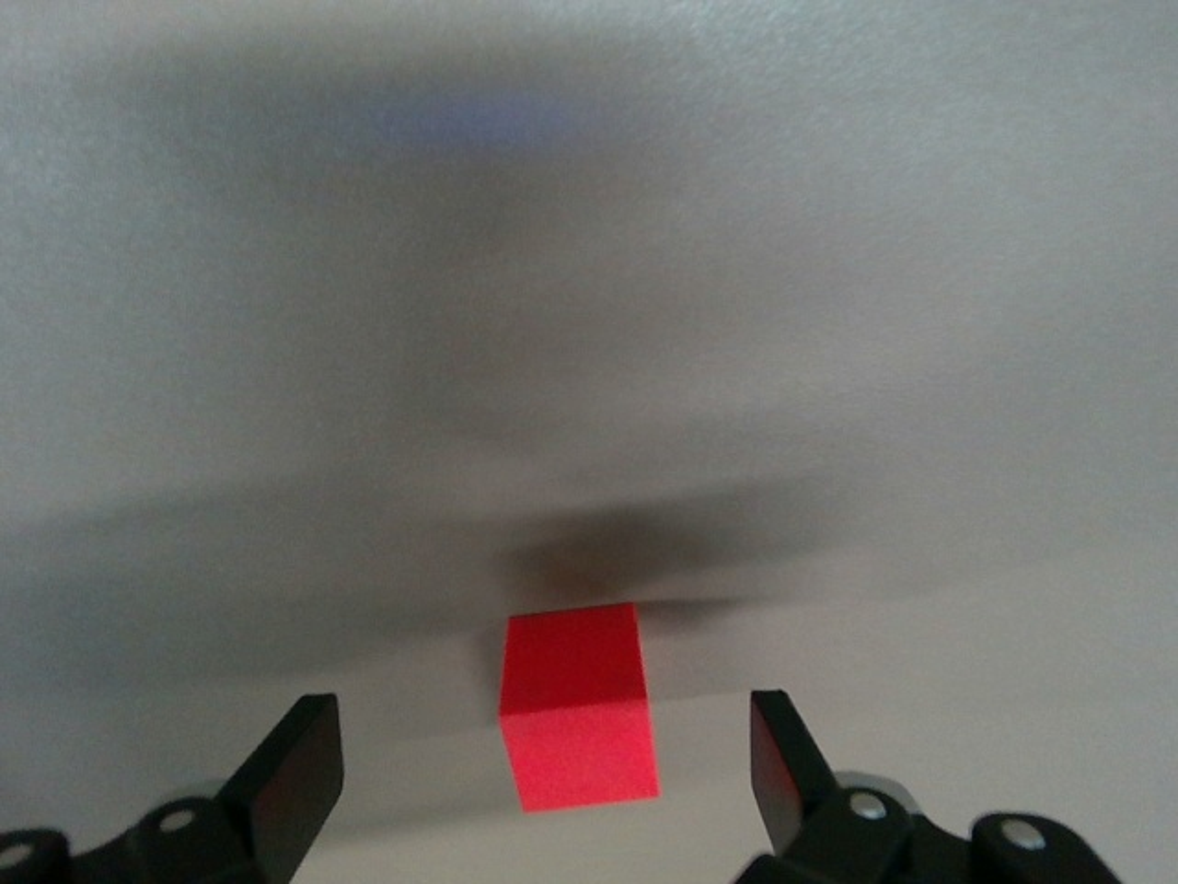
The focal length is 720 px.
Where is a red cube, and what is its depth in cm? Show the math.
Pixel: (575, 704)
Opposite edges: (563, 612), (585, 803)
Size in the image = √((585 - 563)² + (803 - 612)²) = 192 px
Physical size ≈ 4.7 cm
Distance = focal length · physical size / size in the image = 720 · 4.7 / 192 = 17.6 cm
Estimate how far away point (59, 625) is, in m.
0.187
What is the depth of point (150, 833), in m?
0.101
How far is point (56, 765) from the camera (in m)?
0.211
